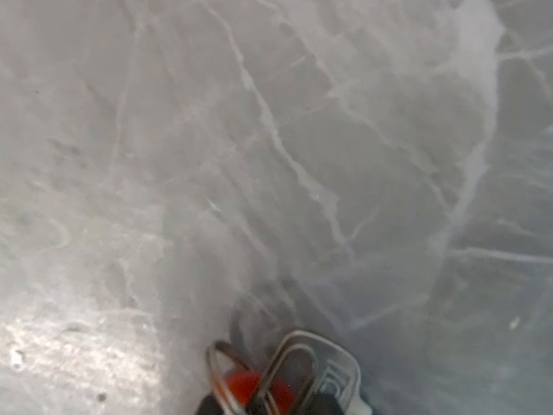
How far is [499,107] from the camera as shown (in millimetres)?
97

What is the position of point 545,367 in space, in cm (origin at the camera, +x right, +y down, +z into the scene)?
(6.0, 3.2, 10.9)

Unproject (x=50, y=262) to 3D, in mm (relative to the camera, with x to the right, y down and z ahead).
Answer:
(-50, 11, 104)

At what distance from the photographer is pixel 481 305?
0.347 feet

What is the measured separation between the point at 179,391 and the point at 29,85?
0.235 ft

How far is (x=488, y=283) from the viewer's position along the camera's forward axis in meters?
0.105

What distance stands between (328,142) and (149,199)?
0.041 m

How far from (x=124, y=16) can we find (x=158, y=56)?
0.41 inches

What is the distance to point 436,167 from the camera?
10.0 cm

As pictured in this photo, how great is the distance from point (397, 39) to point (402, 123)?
0.017 m

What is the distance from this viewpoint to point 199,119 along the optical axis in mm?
98

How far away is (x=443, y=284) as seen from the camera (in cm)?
10.5

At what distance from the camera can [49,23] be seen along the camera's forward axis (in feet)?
0.308

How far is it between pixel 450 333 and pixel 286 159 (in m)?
0.052

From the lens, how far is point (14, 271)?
0.105 metres

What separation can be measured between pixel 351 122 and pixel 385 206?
19 millimetres

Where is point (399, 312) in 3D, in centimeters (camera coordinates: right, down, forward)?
(2.7, 2.1, 10.6)

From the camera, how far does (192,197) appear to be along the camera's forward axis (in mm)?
101
